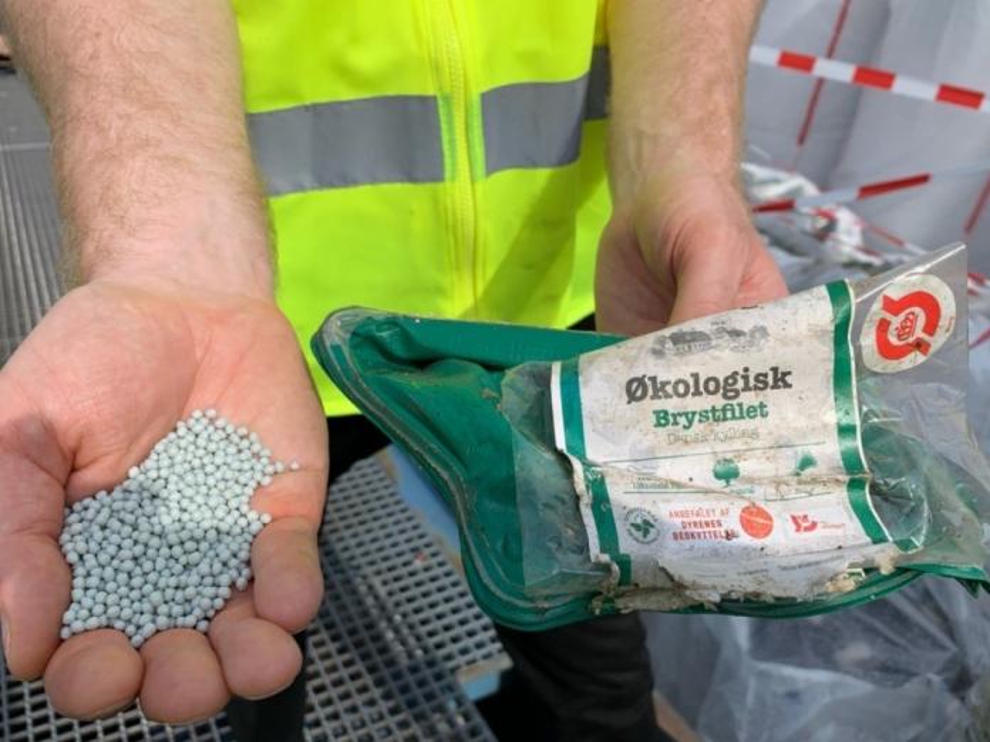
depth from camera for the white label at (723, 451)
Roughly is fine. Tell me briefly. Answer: The depth is 0.59 m.
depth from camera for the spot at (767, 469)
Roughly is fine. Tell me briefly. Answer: The depth is 0.59 m.
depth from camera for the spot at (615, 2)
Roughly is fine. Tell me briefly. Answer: The depth is 0.81 m.
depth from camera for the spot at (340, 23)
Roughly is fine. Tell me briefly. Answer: The depth is 0.69 m.
